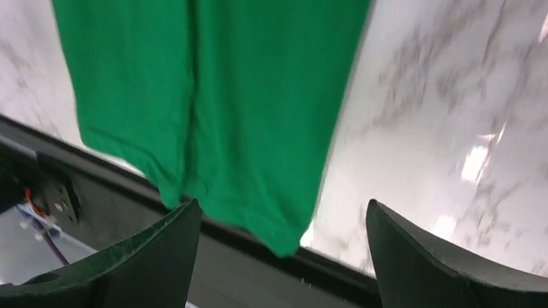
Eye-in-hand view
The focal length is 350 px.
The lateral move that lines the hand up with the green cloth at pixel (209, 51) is 4.0cm left.
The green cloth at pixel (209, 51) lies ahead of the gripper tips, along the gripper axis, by 9.3cm.
